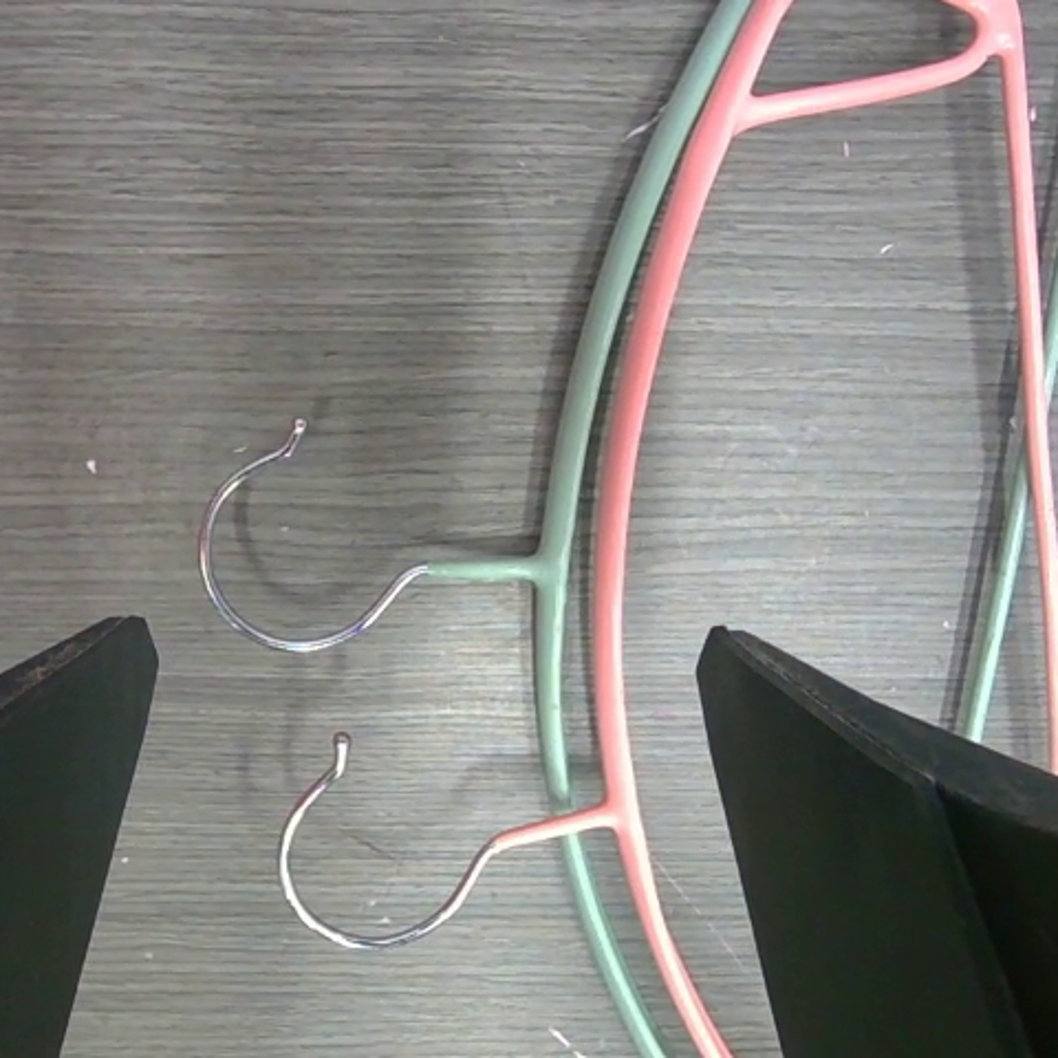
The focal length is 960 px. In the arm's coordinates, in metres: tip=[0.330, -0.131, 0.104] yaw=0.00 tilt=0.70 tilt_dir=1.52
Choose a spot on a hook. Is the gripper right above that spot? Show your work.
Hook: at (270, 640)
Going straight down, the gripper lands at: (412, 544)
Error right in the image ≈ -0.037 m
Error up in the image ≈ -0.025 m
Image right, in the arm's axes = (cos(yaw), sin(yaw)) = (cos(0.00), sin(0.00)) = (1.000, 0.000)
Image up, in the arm's axes = (-sin(yaw), cos(yaw)) = (0.000, 1.000)
Move = error right * image right + error up * image up = -0.037 * (1.000, 0.000) + (-0.025) * (0.000, 1.000) = (-0.037, -0.025) m
Goal = tip + move = (0.330, -0.131) + (-0.037, -0.025) = (0.293, -0.156) m
Distance to move = sqrt((-0.037)^2 + (-0.025)^2) = 0.045 m
Lined up (within 0.02 m)? 0.045 >= 0.02, so no
